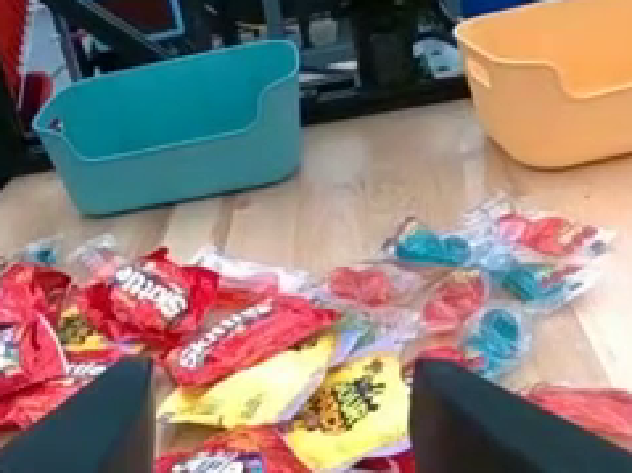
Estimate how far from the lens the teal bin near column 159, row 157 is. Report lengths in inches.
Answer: 24.4 in.
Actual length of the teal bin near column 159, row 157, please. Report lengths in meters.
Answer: 0.184 m.
